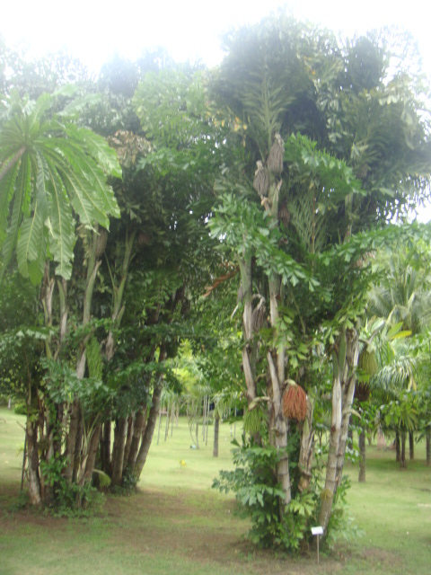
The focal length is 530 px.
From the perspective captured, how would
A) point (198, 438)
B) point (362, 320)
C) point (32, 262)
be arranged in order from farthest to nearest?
point (198, 438) → point (362, 320) → point (32, 262)

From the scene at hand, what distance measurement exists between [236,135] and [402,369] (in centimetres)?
775

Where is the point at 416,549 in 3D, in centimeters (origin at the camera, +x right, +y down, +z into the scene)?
(288, 375, 758)

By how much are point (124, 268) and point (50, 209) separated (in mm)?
4643

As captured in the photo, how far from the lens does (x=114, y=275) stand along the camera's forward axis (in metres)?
9.94

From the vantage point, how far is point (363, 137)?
7.29 m

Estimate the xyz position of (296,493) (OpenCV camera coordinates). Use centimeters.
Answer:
(105, 266, 684)

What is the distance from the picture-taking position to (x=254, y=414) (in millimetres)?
6797

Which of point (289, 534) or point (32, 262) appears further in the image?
point (289, 534)

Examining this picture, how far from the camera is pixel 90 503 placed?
30.9ft

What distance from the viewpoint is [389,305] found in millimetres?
18219

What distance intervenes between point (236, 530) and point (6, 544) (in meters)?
3.48

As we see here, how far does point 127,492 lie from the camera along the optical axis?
37.1 feet

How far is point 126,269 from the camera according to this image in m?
9.80

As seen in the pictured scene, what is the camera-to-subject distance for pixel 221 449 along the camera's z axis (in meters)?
22.8

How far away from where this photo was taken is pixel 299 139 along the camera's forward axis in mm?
6531

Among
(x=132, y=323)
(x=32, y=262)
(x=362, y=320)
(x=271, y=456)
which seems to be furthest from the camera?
(x=132, y=323)

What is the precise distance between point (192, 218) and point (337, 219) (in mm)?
2453

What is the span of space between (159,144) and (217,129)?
111 centimetres

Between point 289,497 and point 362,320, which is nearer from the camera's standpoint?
point 289,497

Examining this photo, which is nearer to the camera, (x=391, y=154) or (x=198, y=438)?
(x=391, y=154)

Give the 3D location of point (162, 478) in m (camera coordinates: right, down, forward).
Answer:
(-1.42, 5.18, 14.34)

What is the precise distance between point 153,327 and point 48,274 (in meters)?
2.08
